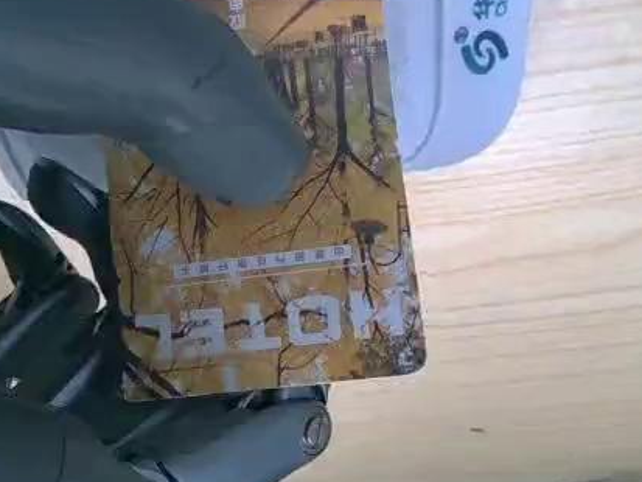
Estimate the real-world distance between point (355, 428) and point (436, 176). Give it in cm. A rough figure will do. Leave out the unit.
13
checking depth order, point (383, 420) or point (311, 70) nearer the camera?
point (311, 70)
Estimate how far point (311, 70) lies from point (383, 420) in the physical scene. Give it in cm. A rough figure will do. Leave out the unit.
19
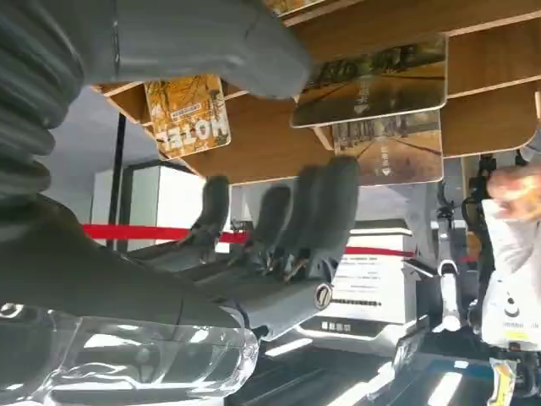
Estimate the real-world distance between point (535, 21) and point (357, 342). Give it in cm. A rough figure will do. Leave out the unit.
626
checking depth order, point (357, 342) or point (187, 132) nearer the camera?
point (187, 132)
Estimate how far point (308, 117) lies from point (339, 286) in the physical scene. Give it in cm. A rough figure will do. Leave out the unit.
609
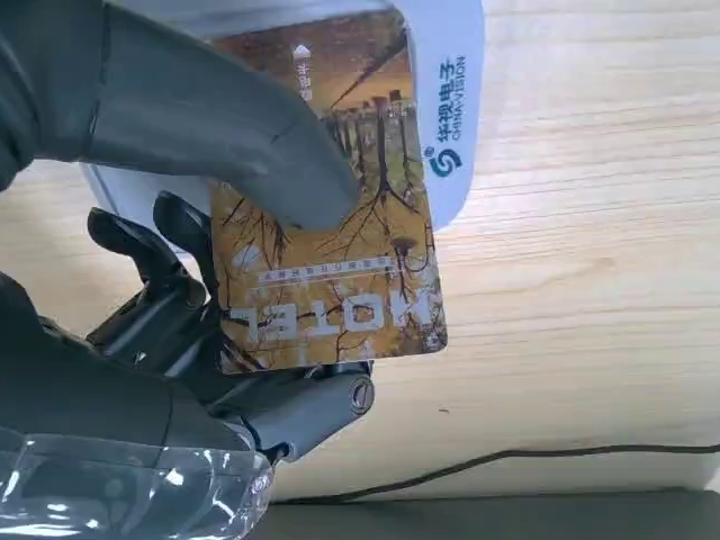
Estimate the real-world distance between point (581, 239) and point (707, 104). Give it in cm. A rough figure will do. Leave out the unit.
7
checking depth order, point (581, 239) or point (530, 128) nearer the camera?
point (530, 128)
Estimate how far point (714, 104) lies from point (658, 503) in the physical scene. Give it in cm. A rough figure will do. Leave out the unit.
36
